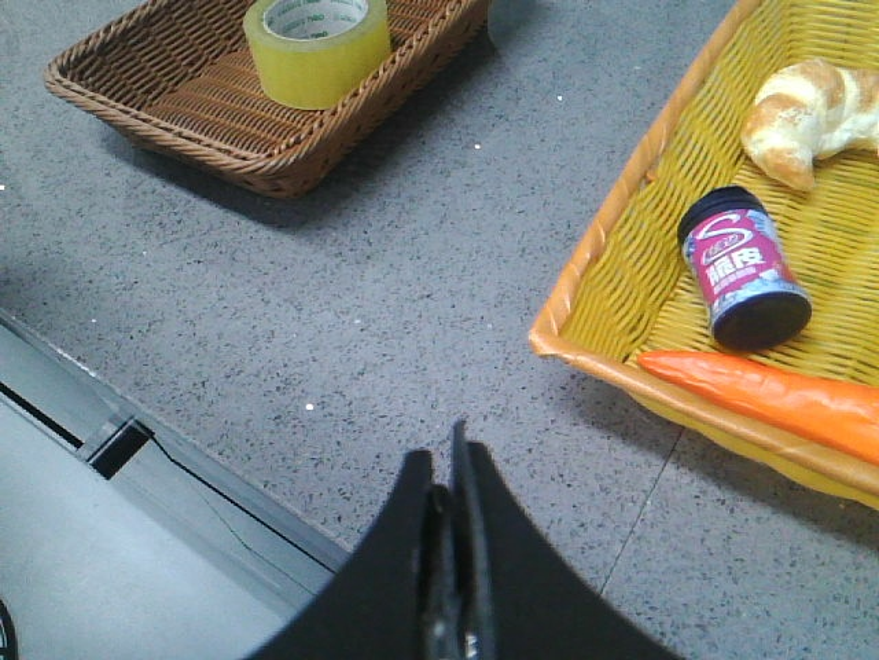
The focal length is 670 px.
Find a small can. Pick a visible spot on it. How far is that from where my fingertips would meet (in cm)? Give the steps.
Where the fingertips would meet: pixel (452, 499), depth ≈ 11.7 cm
Small can: pixel (758, 305), depth ≈ 32.9 cm
Ahead = object depth - fingertip depth = 32.9 - 11.7 = 21.2 cm
Right of the fingertips ≈ 15.3 cm
Down from the fingertips ≈ -3.6 cm
Distance = sqrt(ahead^2 + right^2 + down^2) = sqrt(21.2^2 + 15.3^2 + (-3.6)^2) = 26.4 cm
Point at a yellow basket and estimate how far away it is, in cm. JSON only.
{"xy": [624, 301], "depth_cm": 35.8}
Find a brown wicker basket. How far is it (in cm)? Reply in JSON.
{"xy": [166, 74], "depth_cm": 56.5}
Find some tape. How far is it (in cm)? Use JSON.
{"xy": [316, 48], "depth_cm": 48.9}
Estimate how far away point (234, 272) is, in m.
0.446
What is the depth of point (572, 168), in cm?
48.0
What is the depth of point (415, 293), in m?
0.420
